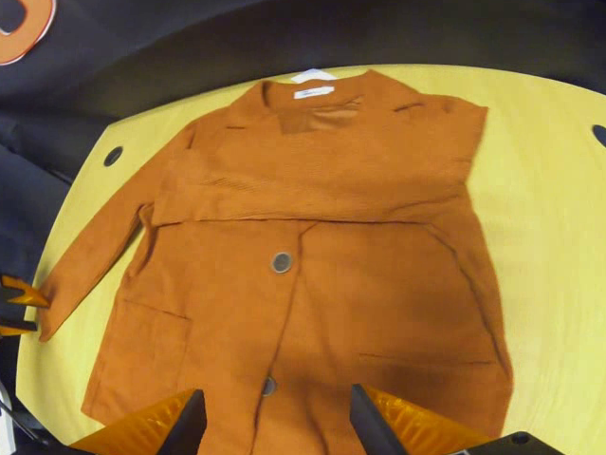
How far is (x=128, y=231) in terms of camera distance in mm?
376

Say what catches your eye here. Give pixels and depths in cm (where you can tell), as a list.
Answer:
- yellow table [599,292]
- orange coat [324,292]: 26.5 cm

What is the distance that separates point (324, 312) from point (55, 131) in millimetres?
817

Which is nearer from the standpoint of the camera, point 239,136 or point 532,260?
point 532,260

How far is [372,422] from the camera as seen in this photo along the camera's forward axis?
10.2 cm

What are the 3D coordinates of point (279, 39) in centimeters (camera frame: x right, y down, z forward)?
(-2.7, -31.8, 37.1)

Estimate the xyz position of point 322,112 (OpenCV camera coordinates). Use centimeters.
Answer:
(2.9, -17.7, 38.6)

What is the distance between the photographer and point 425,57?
0.374 meters

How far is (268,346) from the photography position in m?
0.251

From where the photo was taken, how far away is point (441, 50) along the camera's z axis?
0.351m

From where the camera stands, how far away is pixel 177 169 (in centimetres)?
38.9

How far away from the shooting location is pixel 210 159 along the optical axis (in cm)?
38.4

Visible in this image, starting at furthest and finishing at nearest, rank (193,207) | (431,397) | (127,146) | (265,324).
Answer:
(127,146)
(193,207)
(265,324)
(431,397)

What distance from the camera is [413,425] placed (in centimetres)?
9.0

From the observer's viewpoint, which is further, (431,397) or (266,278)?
(266,278)

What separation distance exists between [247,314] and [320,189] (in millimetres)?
155

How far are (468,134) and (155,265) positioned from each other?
1.314 ft

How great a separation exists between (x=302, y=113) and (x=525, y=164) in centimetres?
29.5
